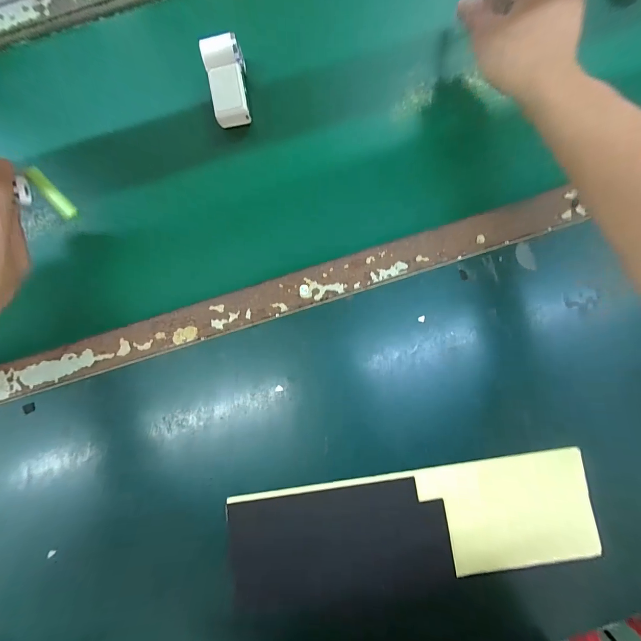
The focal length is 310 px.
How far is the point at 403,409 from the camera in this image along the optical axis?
0.611m

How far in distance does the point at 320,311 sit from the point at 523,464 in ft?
1.328

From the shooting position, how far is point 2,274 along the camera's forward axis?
275 millimetres

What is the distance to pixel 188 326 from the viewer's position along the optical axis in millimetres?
356

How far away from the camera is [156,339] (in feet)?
1.168

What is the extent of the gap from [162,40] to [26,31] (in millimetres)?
168

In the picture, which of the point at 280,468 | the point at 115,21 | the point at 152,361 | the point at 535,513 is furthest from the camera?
the point at 280,468

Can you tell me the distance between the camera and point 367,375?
2.081 feet

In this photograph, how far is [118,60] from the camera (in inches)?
16.39

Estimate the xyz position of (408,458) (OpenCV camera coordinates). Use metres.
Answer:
(0.168, 0.263, 0.598)

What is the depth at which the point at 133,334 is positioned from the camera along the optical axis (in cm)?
35.9

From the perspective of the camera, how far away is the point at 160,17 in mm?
403

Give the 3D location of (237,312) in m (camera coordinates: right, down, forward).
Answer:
(-0.094, -0.009, 0.353)

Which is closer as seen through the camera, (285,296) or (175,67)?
(285,296)

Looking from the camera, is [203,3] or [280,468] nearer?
[203,3]

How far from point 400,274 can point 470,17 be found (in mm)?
249

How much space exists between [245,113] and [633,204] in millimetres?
374

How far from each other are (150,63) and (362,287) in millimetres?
417

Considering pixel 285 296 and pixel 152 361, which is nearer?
pixel 285 296

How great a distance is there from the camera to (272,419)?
24.86 inches

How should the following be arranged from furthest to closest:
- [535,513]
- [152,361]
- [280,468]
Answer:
[280,468], [152,361], [535,513]

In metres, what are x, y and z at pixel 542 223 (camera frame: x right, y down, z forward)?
(0.246, -0.107, 0.347)

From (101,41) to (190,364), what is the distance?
486 millimetres
